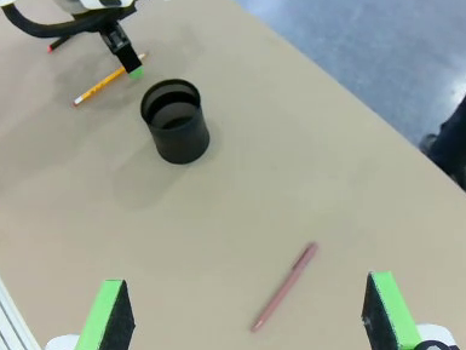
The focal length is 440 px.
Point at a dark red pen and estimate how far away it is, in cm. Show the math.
Location: (286, 287)
Opposite edges: (253, 332), (315, 242)
Apparent size = √((315 − 253)² + (332 − 242)²) = 109 px
True size ≈ 14.2 cm
Distance = focal length × true size ÷ apparent size = 440 × 14.2 ÷ 109 = 57.3 cm
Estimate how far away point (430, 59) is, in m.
1.88
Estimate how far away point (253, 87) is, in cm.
69.3
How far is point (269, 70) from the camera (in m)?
0.71
